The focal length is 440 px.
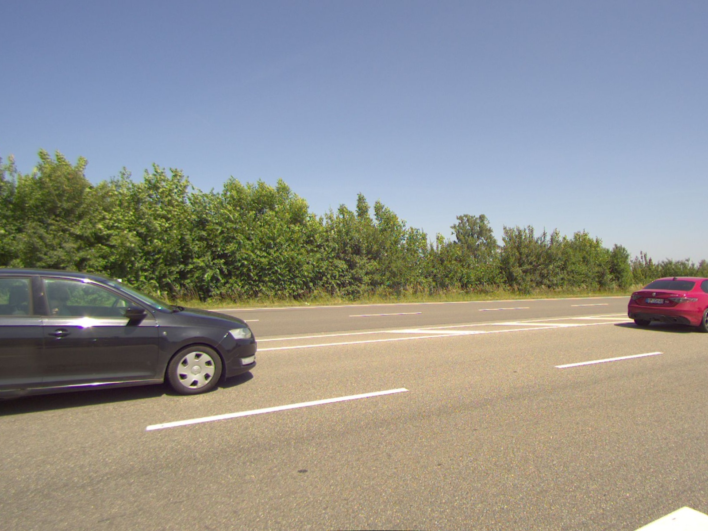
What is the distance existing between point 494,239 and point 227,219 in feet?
63.4

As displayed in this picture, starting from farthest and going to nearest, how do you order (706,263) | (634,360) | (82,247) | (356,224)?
(706,263) → (356,224) → (82,247) → (634,360)

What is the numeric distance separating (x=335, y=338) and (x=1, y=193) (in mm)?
15349

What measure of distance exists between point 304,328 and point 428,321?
358 centimetres

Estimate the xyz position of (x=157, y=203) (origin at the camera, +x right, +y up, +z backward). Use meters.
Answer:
(-8.50, 2.58, -19.51)

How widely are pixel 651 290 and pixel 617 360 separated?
5.26 m

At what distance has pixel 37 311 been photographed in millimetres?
4574

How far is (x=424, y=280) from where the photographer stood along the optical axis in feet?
85.6

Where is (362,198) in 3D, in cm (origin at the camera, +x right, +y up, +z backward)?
(54, 392, -2680)

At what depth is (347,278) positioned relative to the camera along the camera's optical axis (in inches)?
909

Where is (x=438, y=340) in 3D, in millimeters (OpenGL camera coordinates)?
(1798, -1514, -9117)

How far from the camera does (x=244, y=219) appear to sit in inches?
842

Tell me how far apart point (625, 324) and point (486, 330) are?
4569 mm

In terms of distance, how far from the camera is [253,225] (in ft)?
68.4

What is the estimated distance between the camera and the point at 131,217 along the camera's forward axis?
64.5ft

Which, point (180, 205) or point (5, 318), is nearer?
point (5, 318)

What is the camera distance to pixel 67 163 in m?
20.6

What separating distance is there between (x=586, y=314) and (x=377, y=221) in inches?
575

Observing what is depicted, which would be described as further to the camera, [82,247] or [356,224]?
[356,224]

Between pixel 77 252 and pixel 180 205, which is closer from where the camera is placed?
pixel 77 252

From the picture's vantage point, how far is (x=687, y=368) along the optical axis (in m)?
6.45

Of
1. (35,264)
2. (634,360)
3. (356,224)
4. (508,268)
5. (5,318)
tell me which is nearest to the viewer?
(5,318)

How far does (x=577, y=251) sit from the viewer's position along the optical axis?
32975 mm
